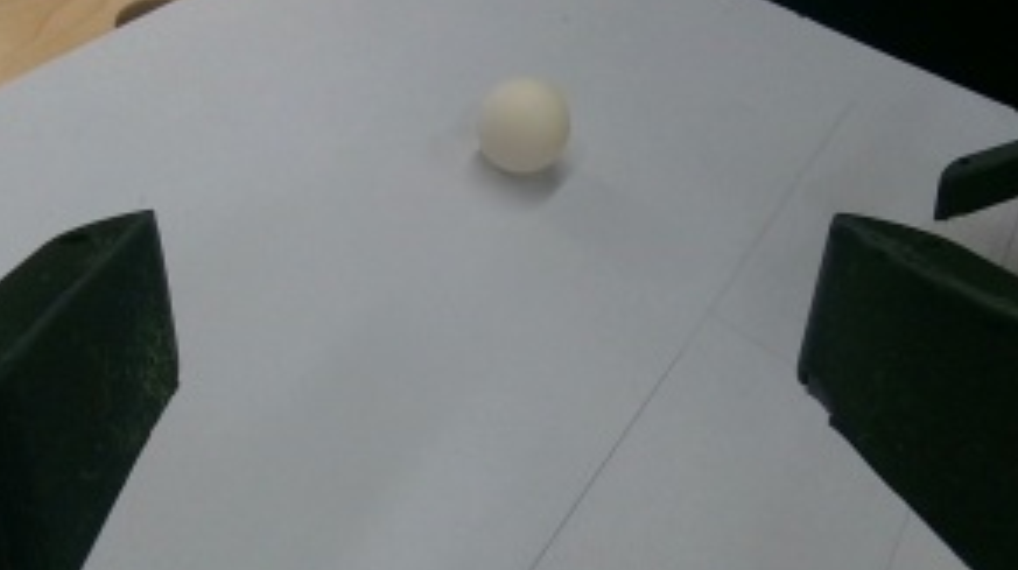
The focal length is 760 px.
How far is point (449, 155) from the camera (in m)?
0.34
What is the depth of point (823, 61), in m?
0.42
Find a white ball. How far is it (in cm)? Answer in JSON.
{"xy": [526, 110], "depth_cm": 30.7}
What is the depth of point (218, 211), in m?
0.30
